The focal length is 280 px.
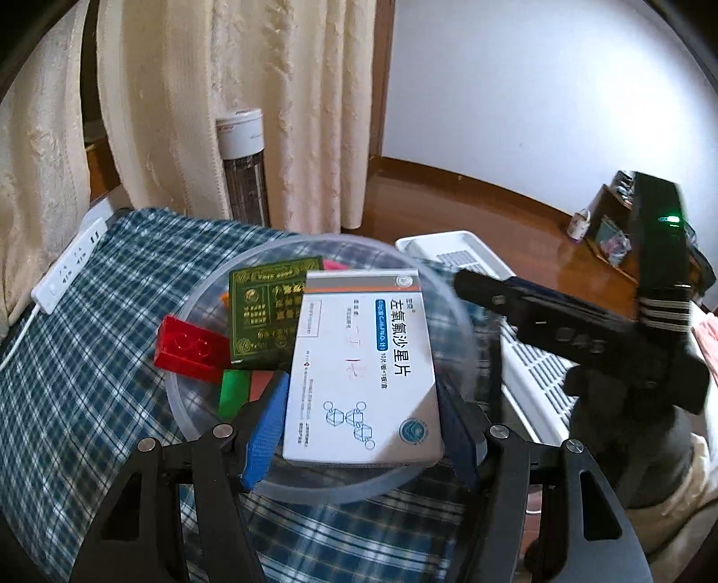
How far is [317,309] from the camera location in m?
0.128

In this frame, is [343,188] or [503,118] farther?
[503,118]

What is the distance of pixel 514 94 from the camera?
150.1 centimetres

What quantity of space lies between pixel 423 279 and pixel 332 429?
16.9 centimetres

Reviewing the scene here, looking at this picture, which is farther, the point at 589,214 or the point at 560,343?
the point at 589,214

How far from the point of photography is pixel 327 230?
1353mm

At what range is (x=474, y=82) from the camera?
1557 mm

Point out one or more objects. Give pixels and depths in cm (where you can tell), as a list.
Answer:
- red brick (191, 347): 15.7 cm
- dark green box (263, 309): 16.3 cm
- white cardboard medicine box (363, 367): 11.0 cm
- clear round plastic bowl (464, 332)

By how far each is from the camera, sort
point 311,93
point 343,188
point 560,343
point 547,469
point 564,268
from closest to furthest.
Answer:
point 547,469, point 560,343, point 311,93, point 343,188, point 564,268

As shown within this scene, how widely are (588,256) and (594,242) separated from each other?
0.336 meters

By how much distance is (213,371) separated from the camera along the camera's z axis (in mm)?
163

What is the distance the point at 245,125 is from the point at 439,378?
586mm

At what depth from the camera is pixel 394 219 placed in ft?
5.843

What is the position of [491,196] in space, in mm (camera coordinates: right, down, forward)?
(1232, -1007, 2244)

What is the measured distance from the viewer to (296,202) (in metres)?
0.936

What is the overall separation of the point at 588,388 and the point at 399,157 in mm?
2564

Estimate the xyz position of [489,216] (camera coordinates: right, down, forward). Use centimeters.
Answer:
(105.1, -71.3, 199.6)

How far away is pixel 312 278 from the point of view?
0.140 meters
